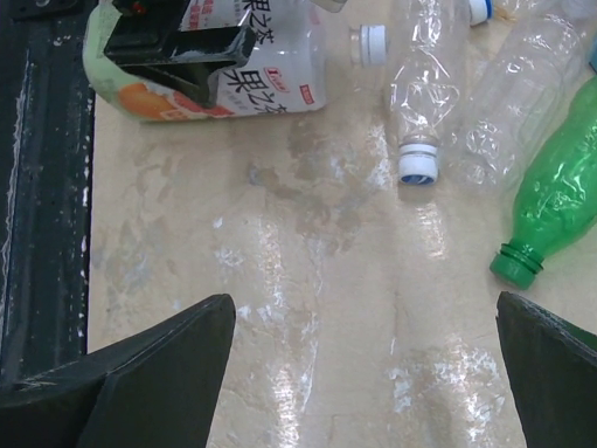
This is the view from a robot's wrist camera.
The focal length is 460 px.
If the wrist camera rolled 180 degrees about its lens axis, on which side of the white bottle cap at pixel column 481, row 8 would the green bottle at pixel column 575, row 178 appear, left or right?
Left.
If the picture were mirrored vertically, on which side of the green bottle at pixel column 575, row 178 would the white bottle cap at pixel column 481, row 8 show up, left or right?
Left.
